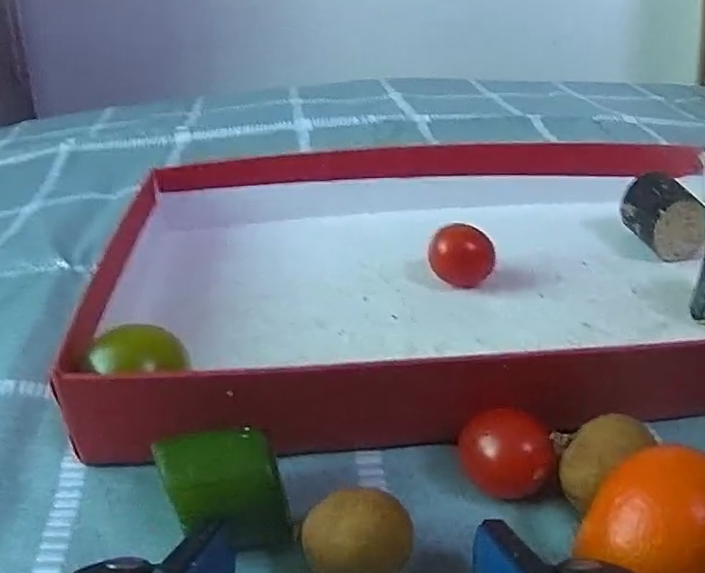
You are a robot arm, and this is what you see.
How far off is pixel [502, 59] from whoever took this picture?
About 112.9 centimetres.

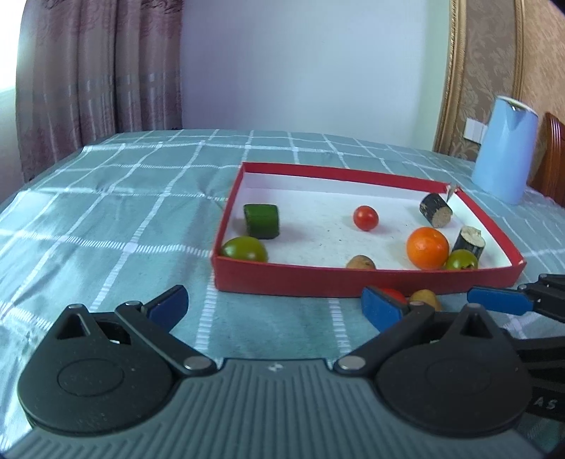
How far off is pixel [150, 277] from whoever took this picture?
About 19.0 centimetres.

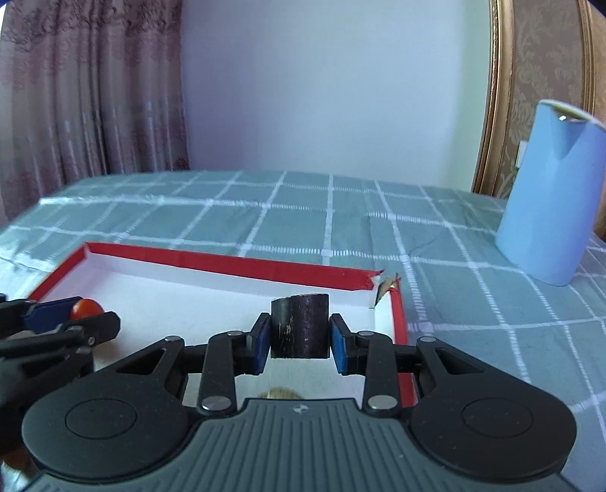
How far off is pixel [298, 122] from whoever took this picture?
About 97.6 centimetres.

